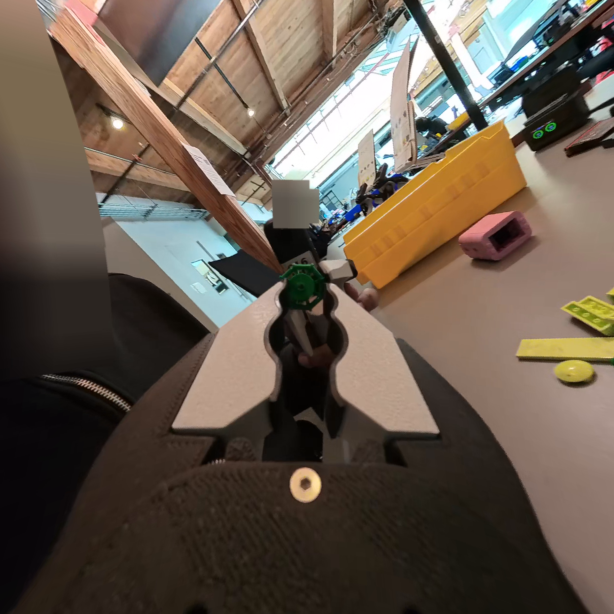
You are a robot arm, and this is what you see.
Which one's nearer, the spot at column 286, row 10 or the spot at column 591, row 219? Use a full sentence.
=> Looking at the spot at column 286, row 10 and the spot at column 591, row 219, what sits nearer the lens is the spot at column 591, row 219.
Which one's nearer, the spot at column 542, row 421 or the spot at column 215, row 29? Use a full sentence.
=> Looking at the spot at column 542, row 421 and the spot at column 215, row 29, what sits nearer the lens is the spot at column 542, row 421.
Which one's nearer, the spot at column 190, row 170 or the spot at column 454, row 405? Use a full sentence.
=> Looking at the spot at column 190, row 170 and the spot at column 454, row 405, what sits nearer the lens is the spot at column 454, row 405.
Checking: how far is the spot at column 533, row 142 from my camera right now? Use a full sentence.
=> The camera sees the spot at column 533, row 142 at a depth of 47.0 centimeters.
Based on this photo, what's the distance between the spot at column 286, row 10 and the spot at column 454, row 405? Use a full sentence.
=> The 3D distance between the spot at column 286, row 10 and the spot at column 454, row 405 comes to 530.6 centimeters.
